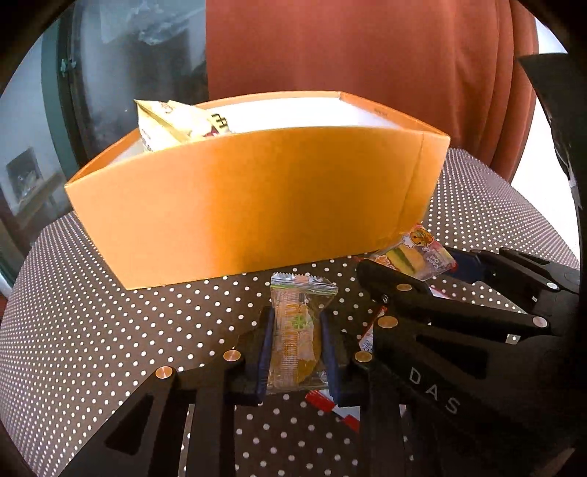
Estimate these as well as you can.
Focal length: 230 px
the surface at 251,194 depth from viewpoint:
129 millimetres
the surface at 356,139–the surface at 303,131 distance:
32 millimetres
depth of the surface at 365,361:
68 millimetres
